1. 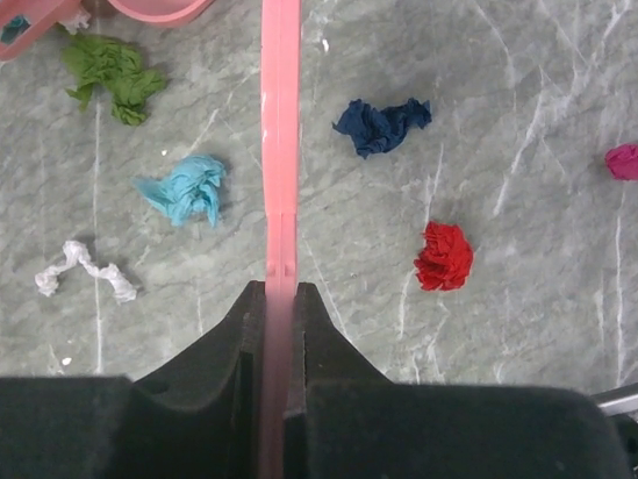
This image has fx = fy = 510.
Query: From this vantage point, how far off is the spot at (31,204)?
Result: 352 millimeters
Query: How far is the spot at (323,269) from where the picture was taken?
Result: 346 millimeters
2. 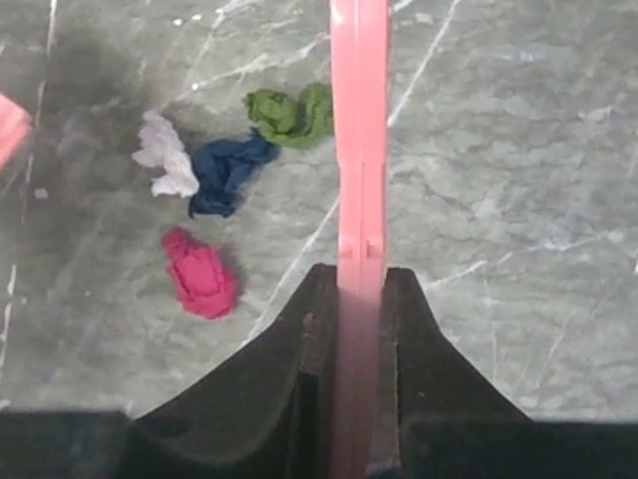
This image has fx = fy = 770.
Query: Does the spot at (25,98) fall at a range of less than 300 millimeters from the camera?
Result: no
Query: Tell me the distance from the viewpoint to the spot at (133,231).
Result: 437 millimeters
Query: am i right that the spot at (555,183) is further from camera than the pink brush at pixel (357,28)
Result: yes
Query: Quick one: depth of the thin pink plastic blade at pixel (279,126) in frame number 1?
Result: 134 millimeters
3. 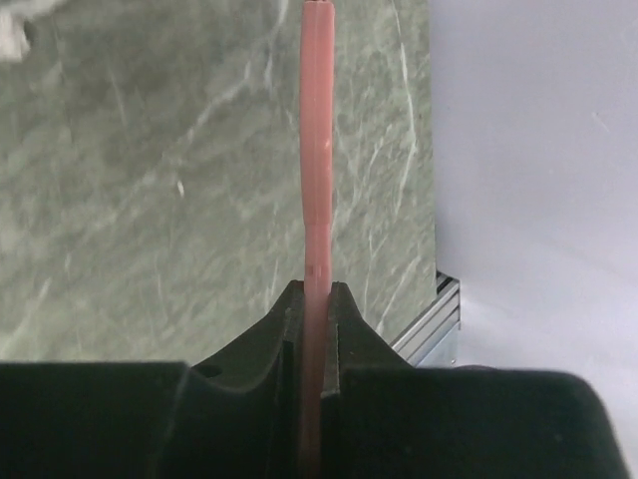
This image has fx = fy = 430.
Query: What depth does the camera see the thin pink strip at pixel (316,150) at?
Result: 130 millimeters
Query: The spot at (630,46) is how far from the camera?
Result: 300 millimeters
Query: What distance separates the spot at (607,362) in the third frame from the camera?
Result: 447 millimeters
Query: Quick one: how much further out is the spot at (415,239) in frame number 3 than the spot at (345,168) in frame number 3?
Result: 111 millimeters
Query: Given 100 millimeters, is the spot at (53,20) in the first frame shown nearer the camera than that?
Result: no
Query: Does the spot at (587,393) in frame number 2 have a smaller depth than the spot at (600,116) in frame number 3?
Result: no
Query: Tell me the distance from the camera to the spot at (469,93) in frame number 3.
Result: 407 millimeters
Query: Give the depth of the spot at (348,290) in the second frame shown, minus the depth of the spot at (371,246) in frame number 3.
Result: -291 millimeters
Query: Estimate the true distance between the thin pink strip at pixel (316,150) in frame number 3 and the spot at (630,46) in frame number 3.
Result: 304 millimeters
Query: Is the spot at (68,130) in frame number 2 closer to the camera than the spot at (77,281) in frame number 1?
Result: no
